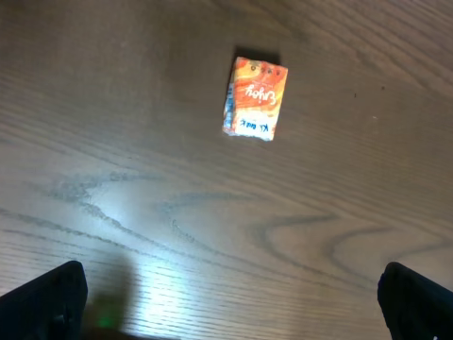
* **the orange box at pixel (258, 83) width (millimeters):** 53
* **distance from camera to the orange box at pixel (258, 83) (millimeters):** 297
